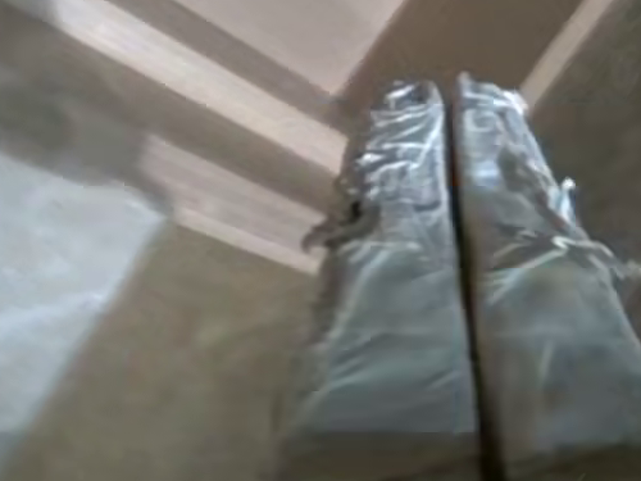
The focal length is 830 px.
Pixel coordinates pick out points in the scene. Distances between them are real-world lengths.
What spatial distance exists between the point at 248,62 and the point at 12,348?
1.488 ft

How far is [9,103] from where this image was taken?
659 mm

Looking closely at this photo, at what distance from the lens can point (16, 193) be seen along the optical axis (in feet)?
2.31

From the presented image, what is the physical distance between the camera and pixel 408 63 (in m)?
0.46

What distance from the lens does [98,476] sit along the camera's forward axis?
29.73 inches

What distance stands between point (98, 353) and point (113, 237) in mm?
116

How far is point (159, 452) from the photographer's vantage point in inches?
27.72

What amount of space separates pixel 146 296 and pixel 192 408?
135 millimetres

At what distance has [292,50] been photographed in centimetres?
46.4

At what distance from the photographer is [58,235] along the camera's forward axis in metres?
0.74

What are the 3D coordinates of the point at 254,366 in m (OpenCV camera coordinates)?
(-0.049, 0.095, 0.650)

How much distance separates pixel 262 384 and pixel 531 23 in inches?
13.80

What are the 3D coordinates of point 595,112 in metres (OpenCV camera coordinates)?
(0.172, -0.079, 0.496)

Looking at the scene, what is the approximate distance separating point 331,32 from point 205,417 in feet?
1.13

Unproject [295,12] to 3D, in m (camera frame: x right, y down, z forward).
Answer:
(-0.013, -0.127, 0.451)

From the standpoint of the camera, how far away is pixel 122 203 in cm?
75.8

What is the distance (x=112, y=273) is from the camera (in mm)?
796

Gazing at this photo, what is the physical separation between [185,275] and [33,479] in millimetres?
262
